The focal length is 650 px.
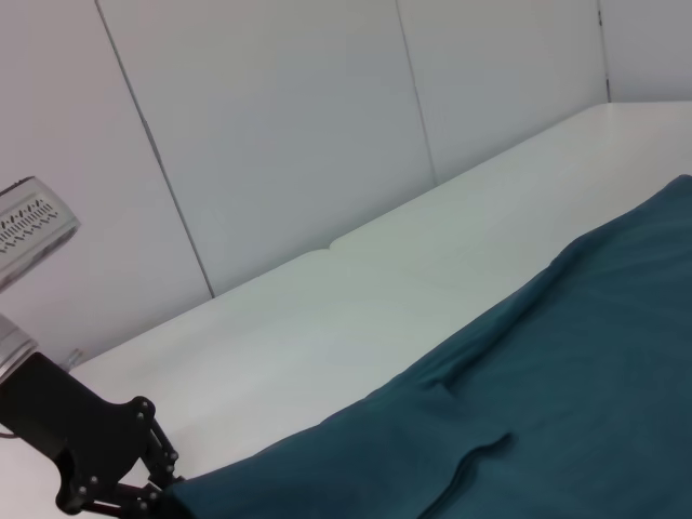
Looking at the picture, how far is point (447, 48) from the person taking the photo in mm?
969

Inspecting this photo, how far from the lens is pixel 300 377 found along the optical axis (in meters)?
0.583

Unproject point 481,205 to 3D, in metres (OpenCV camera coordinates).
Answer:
(0.169, -0.072, 0.859)

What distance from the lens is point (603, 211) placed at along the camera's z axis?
2.400 ft

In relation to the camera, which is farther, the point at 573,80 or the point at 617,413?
the point at 573,80

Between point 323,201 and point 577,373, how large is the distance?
1.679ft

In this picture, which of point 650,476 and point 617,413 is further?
point 617,413

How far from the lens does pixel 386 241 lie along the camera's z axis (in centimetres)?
83.6

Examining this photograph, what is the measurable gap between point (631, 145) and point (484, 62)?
10.06 inches

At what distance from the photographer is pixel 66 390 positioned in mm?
399

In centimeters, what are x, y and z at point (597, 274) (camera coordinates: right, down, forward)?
(22.1, 1.2, 59.7)

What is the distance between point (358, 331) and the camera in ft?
2.073

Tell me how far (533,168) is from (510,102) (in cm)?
17.3

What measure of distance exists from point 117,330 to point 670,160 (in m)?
0.708

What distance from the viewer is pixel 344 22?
34.21 inches

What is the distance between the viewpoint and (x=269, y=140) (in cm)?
84.9

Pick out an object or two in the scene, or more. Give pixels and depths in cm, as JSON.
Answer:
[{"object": "shirt", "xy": [584, 369], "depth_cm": 47.5}]

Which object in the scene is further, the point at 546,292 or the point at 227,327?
the point at 227,327
